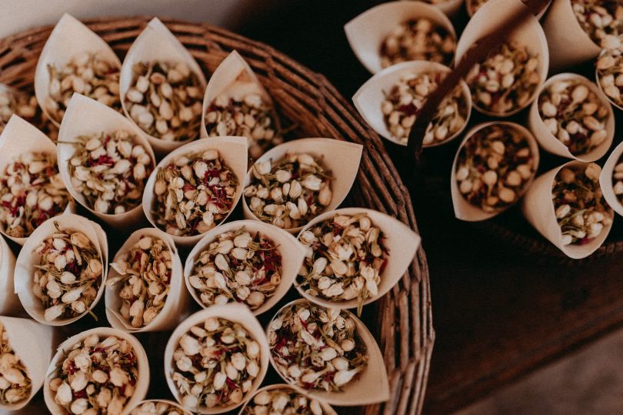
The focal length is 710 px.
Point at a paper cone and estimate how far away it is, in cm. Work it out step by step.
Location: (156, 51)
Edges: (156, 18), (159, 155)
Size in pixels = sqrt((159 - 156)^2 + (155 - 18)^2) = 137 px
Physical size: about 9.0 cm
Distance = focal length * physical size / size in pixels = 710 * 9.0 / 137 = 46.6 cm
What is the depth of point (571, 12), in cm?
46.6
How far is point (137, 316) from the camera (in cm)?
42.7
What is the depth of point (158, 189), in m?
0.445
